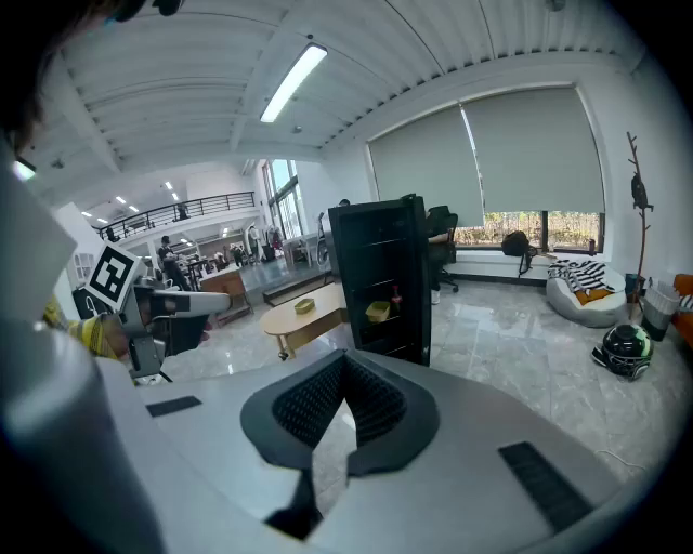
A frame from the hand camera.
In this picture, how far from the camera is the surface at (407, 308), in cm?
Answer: 82.8 cm from the camera.
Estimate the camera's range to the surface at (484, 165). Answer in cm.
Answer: It's about 149.8 cm away.
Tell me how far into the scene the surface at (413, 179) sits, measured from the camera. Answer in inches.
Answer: Around 87.6 in.
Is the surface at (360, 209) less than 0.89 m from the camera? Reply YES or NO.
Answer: YES.
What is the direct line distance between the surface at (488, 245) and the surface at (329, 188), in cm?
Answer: The distance is about 311.0 cm.
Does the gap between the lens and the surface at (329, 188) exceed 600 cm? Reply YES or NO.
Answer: NO.
